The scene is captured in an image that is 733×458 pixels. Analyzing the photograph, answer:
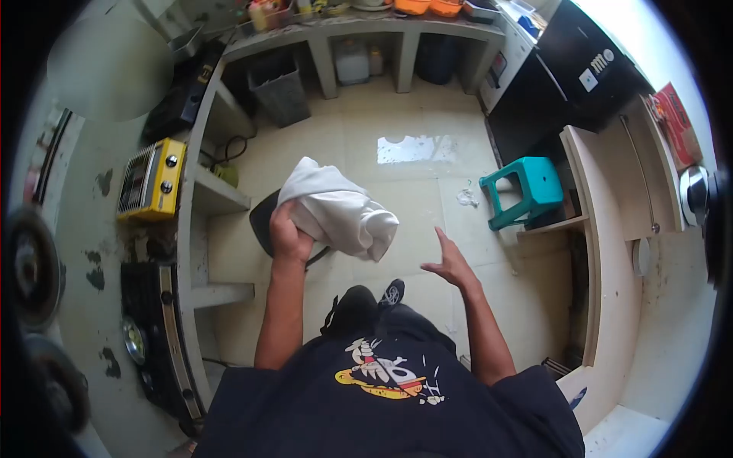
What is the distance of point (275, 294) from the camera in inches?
13.78

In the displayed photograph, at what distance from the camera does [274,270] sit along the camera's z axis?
358 millimetres

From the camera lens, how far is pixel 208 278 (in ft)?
4.71

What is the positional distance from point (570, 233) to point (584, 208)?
68.8 cm

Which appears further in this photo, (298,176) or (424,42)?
(424,42)

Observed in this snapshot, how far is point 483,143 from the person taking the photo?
1498 mm

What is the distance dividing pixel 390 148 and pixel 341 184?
122.6cm

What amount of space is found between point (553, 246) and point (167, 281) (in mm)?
2237

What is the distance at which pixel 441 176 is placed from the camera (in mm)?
1500

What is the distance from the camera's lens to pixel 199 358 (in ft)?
2.44

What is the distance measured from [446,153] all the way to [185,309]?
1.78m

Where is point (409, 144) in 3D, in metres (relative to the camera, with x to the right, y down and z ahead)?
(0.290, -0.590, 1.499)

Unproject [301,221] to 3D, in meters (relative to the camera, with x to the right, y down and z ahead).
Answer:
(-0.113, -0.017, 0.396)

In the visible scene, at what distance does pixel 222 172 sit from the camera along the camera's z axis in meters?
1.33

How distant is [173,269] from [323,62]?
57.35 inches

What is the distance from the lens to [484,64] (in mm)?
1237

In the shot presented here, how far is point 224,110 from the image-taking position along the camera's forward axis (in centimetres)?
125.3

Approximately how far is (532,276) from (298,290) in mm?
1626

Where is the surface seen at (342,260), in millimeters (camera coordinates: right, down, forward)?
(-157, 187, 1538)
